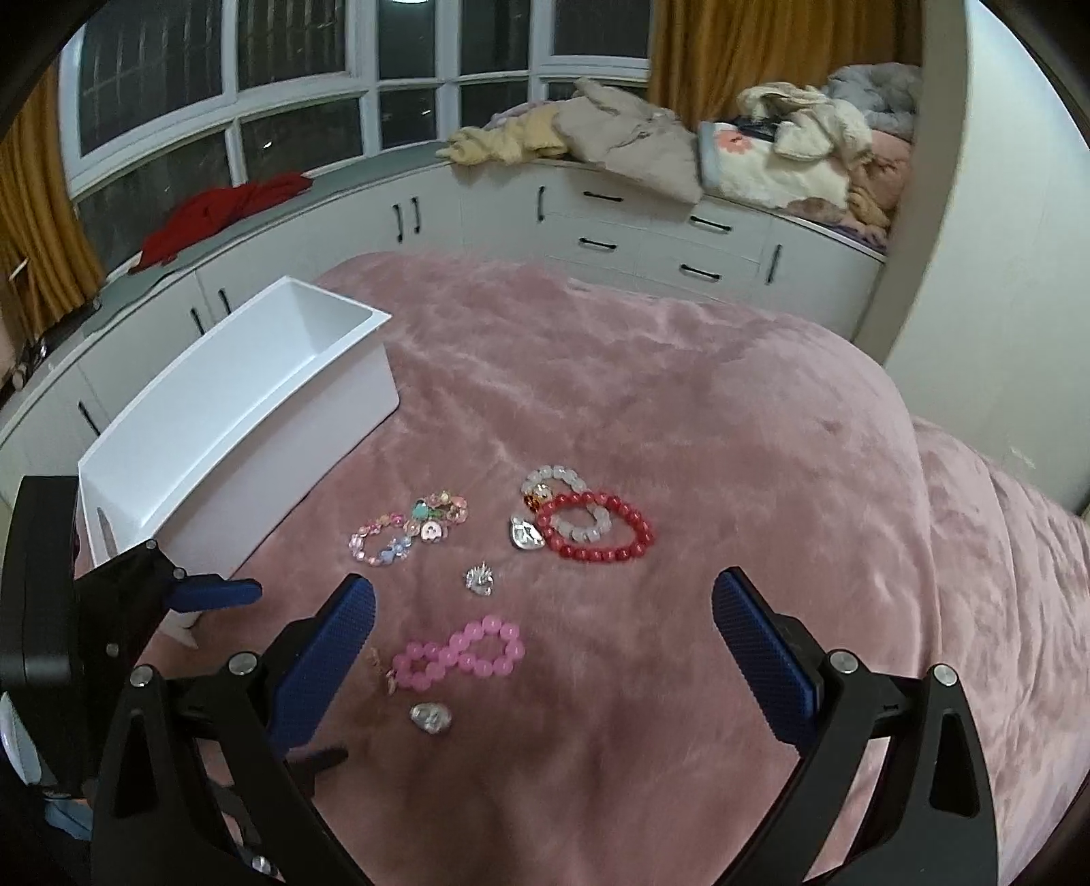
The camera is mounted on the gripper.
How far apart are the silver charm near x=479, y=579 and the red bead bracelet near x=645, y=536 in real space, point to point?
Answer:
approx. 0.111 meters
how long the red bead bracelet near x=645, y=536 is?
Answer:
approx. 0.077 meters
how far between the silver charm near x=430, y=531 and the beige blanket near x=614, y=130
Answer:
approx. 1.229 meters
